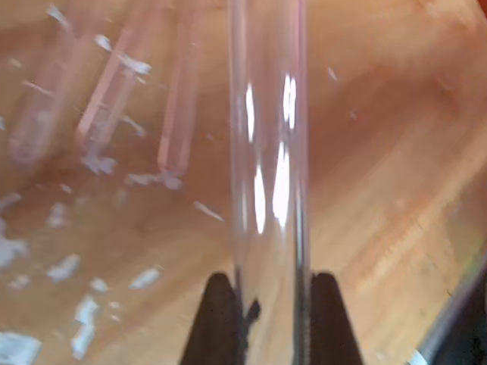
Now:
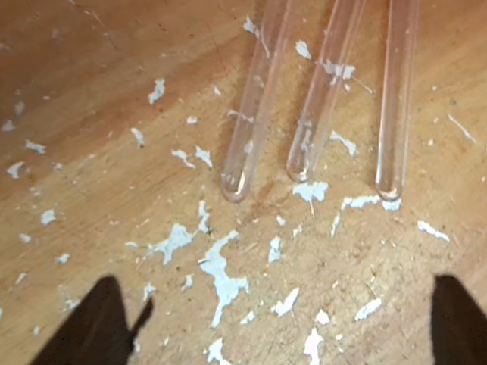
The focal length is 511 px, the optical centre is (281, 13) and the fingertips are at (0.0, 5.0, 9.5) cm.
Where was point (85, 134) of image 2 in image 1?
out of view
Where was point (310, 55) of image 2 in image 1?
[109, 48]
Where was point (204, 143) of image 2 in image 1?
out of view
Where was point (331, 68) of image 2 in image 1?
[128, 62]
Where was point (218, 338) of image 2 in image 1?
out of view
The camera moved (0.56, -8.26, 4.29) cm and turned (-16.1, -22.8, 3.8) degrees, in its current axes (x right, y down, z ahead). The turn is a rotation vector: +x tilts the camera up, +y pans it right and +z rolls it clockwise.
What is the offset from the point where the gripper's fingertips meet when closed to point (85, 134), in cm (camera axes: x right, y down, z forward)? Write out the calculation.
Match in image 1: out of view, so can't triangulate
Depth ≈ 22.0 cm
Right of the camera ≈ -8.5 cm
Down from the camera ≈ 4.9 cm
From the fingertips = (right, down, depth) - fingertips = (-8.5, 4.9, 22.0) - (0.0, 5.0, 9.5) = (-8.5, -0.1, 12.5) cm
Would closing now pinch that exact spot? no
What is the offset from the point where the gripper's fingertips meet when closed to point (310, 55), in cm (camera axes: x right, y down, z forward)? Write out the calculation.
Match in image 1: (109, 48)
Lens distortion: small
Corrected for the turn = (109, 48) rotated by (16.1, 22.8, -3.8) degrees = (316, -93)
Disparity in y = -93 - 55 = -148 px
Pixels from centre = -93 - 13 = -106 px
Depth = (focal length * move down - pixels from centre * move ahead) / disparity = (511 * (-8.26) - (-106) * 4.29) / (-148) = (-4220.86 - (-454.74)) / (-148) = -3766.12 / (-148) = 25.4 cm
Right of the camera = (x - centre x) * depth / focal length = (310 - 281) * 25.4 / 511 = 1.4 cm
Down from the camera = (y - centre y) * depth / focal length = (55 - 13) * 25.4 / 511 = 2.1 cm
From the fingertips = (right, down, depth) - fingertips = (1.4, 2.1, 25.4) - (0.0, 5.0, 9.5) = (1.4, -2.9, 15.9) cm
Would closing now pinch that exact spot? no
